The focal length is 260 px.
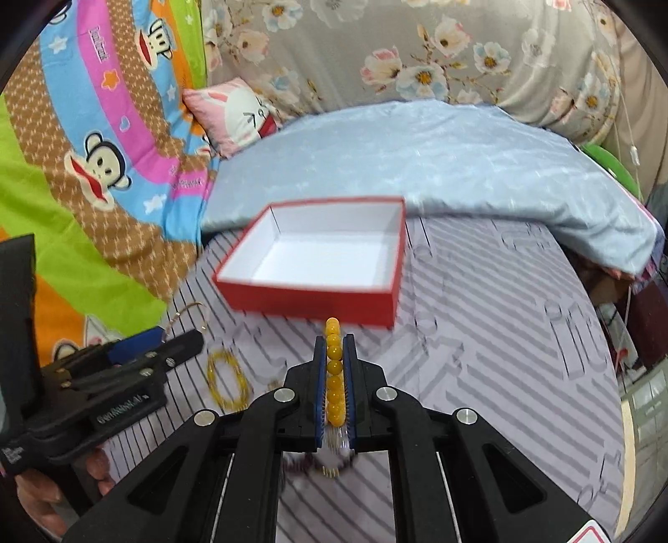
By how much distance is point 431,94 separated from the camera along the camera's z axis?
0.841 meters

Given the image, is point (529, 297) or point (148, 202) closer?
point (529, 297)

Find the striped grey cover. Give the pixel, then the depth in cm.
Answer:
[501, 355], 22.6 cm

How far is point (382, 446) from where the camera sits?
0.202 feet

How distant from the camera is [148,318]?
0.381m

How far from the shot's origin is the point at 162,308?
423 mm

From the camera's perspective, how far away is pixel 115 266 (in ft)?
1.208

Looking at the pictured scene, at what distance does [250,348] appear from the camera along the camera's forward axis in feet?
0.984

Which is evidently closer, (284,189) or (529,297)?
(529,297)

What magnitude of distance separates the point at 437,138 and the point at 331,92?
23.15 inches

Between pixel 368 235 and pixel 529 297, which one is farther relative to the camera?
pixel 368 235

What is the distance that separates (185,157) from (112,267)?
47.5 centimetres

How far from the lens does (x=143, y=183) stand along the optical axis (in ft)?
1.610

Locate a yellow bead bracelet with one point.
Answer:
(334,367)

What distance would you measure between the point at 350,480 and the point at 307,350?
0.495 feet

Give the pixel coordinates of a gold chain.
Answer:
[228,378]

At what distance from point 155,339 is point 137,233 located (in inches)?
15.69

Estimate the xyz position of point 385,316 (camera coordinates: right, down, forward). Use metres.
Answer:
(0.052, 0.037, 0.266)

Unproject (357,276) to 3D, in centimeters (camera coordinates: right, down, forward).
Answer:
(2.9, -0.6, 35.1)

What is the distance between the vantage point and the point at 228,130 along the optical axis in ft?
2.598
